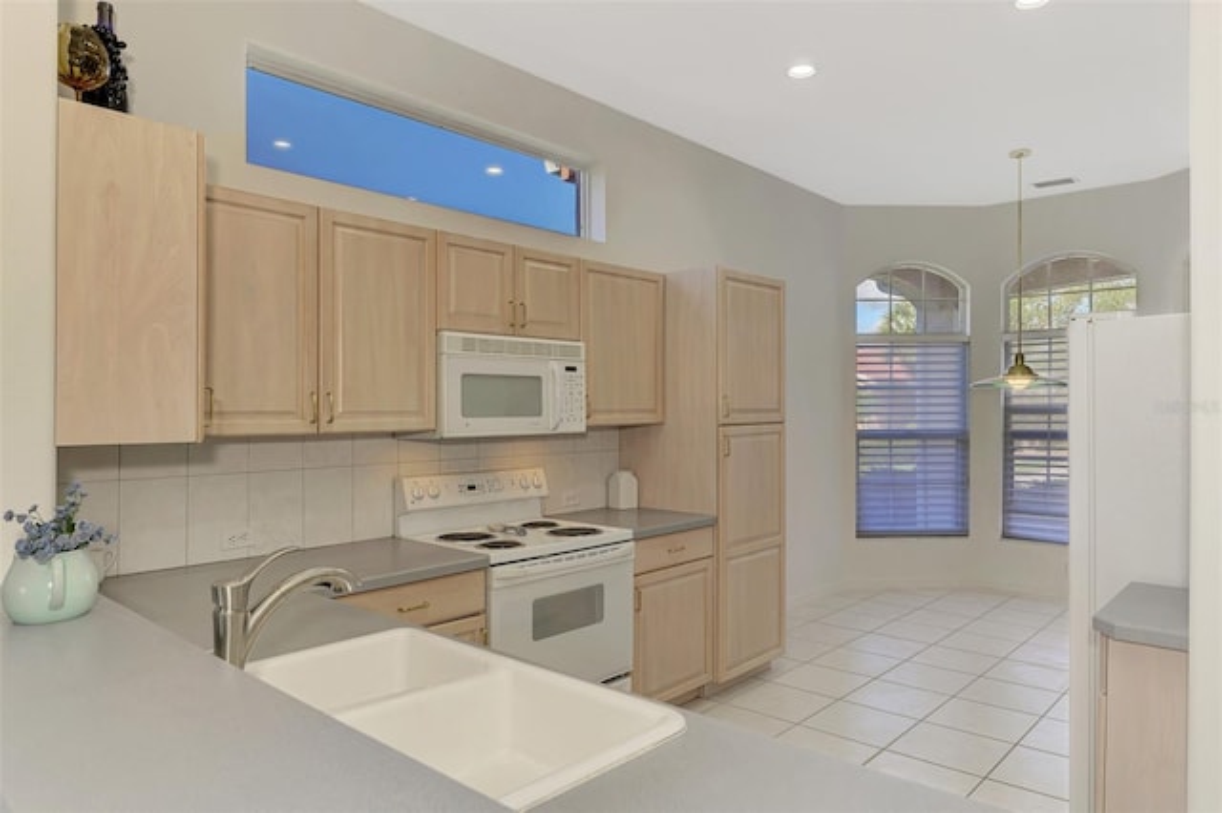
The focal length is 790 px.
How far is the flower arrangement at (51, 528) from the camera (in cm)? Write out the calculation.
Opposite edges: (15, 556), (103, 527)
Physical size ≈ 17.9 cm
Apparent size = sqrt((103 - 15)^2 + (556 - 527)^2) = 93 px
Depth = focal length * physical size / apparent size = 790 * 17.9 / 93 = 152.1 cm
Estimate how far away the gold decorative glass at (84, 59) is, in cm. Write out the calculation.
Opposite edges: (80, 24), (80, 95)
Physical size ≈ 18.8 cm
Apparent size = 95 - 24 = 71 px
Depth = focal length * physical size / apparent size = 790 * 18.8 / 71 = 209.2 cm
